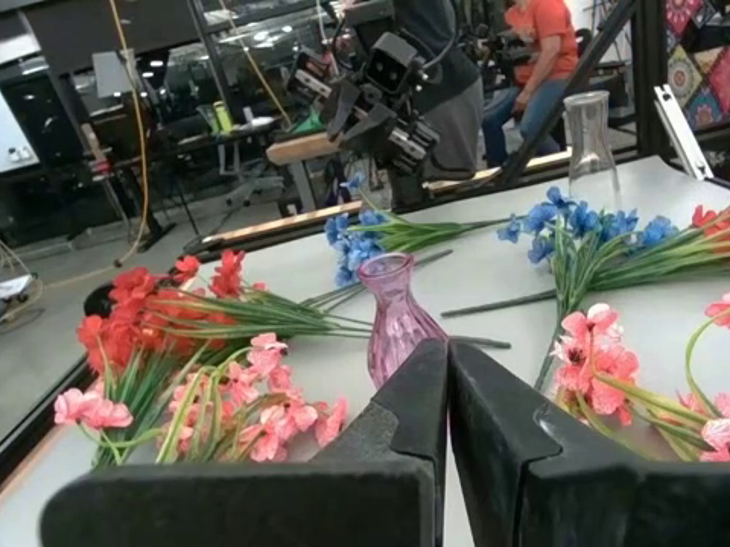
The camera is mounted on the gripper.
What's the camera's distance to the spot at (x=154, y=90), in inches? I'd estimate 174.1in.
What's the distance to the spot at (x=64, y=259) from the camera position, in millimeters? 4808mm.
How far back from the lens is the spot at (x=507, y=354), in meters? It's roughly 0.378m from the lens.
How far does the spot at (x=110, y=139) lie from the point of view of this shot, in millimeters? Looks like 4180mm.
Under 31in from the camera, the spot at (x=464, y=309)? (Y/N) Y.
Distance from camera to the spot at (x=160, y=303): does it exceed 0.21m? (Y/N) Y.
